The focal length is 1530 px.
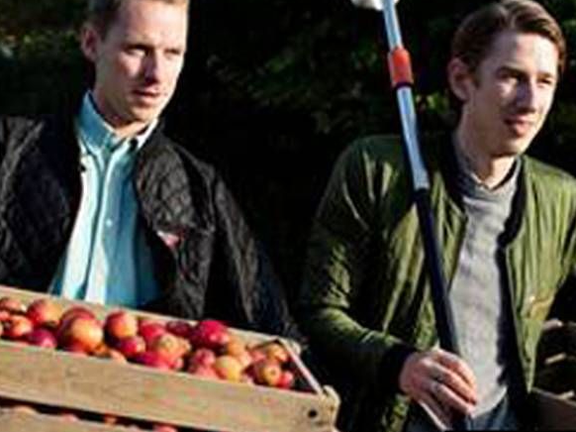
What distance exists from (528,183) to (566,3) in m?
2.99

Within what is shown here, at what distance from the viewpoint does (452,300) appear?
299 centimetres

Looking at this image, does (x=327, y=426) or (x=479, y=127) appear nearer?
(x=327, y=426)

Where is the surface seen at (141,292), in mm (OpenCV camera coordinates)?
(-277, 145, 2888)

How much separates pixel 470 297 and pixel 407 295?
126 mm

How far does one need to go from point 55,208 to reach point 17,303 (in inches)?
7.4

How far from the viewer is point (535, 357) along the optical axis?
325cm

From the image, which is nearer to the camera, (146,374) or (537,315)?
(146,374)

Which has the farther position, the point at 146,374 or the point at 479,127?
the point at 479,127

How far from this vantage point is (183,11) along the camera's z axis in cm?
281

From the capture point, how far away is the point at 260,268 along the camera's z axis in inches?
116

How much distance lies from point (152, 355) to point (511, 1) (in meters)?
1.05

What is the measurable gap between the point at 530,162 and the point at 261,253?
62 cm

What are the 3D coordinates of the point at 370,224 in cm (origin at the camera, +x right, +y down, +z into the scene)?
(16, 2, 299)

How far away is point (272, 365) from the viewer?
271cm

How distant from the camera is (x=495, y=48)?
2991 millimetres

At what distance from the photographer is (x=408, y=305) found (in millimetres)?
3008

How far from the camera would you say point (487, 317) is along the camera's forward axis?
3.01 meters

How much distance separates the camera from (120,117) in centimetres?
282

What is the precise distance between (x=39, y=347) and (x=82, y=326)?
0.16 m

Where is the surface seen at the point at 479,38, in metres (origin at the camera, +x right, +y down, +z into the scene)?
(0.38, -0.35, 3.03)
